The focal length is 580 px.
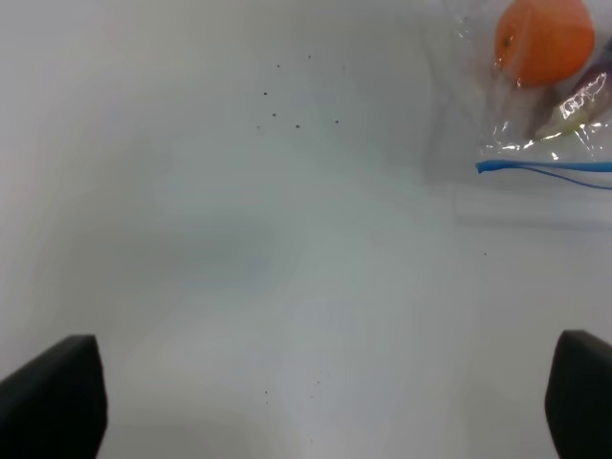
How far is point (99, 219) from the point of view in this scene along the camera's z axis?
356 millimetres

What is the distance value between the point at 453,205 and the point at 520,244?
4.6 cm

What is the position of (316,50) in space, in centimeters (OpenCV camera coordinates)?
(0.8, -12.4, 41.3)

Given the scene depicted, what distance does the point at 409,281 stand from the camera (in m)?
0.34

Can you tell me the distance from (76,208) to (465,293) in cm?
23.9

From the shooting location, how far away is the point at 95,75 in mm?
405

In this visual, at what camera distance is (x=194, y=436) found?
30.3cm

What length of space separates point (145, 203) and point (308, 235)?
0.338 feet

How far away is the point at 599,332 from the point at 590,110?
0.15 m

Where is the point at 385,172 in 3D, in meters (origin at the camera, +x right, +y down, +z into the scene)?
(0.052, -0.034, 0.371)

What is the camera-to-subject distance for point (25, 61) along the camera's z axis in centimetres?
41.0

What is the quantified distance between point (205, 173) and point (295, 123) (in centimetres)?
6.9

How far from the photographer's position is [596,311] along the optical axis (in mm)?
337

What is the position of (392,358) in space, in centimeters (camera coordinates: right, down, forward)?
(4.8, 7.3, 32.1)

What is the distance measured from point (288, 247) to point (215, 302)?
54 mm

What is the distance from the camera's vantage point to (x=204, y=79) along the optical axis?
1.319 feet

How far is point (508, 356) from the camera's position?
0.32 m

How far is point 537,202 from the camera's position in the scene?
0.37 meters
